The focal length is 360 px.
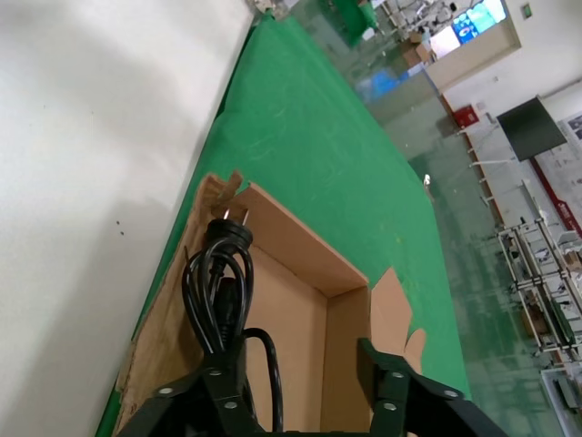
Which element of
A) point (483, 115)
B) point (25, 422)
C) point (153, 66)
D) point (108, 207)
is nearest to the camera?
point (25, 422)

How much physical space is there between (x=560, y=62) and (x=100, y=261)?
24.107 feet

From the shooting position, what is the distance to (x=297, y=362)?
1.092 feet

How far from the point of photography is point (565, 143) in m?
5.592

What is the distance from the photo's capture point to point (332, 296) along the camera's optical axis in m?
0.405

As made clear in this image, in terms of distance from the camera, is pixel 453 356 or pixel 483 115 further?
pixel 483 115

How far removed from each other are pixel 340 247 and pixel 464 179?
19.620 ft

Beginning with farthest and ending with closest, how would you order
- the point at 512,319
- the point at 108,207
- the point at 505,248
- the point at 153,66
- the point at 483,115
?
the point at 483,115 > the point at 505,248 > the point at 512,319 > the point at 153,66 > the point at 108,207

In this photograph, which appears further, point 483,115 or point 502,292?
point 483,115

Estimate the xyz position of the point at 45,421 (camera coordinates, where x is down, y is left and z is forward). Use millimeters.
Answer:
(107, 131, 187)

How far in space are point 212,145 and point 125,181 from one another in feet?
0.368

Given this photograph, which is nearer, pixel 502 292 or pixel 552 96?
pixel 502 292

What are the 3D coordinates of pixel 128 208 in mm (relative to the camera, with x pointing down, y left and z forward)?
(-9, 128, 278)

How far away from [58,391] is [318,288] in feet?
0.837

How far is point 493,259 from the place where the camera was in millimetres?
5056

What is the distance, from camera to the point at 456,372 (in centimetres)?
62.1

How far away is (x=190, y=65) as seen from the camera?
42.0 cm

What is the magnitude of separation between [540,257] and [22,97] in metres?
6.462

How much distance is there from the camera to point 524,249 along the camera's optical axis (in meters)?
5.445

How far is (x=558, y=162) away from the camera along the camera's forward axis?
5936mm

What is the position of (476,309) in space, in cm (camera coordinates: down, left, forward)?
(89.2, -184.5, 354.2)

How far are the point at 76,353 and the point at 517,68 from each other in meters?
7.221

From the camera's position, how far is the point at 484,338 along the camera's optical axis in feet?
10.974
